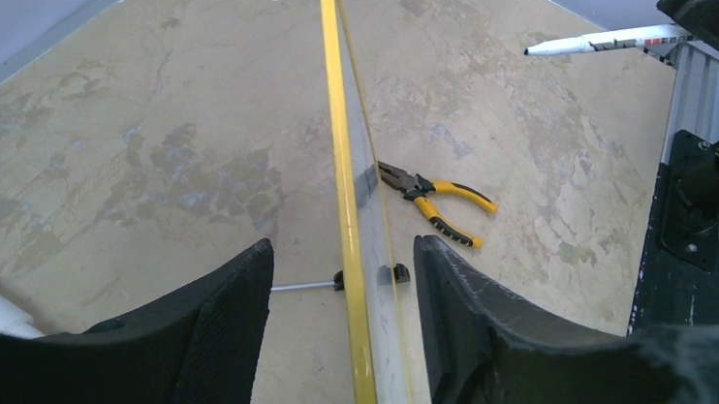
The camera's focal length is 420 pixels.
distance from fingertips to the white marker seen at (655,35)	7.7 in
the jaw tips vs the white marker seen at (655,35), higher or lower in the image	lower
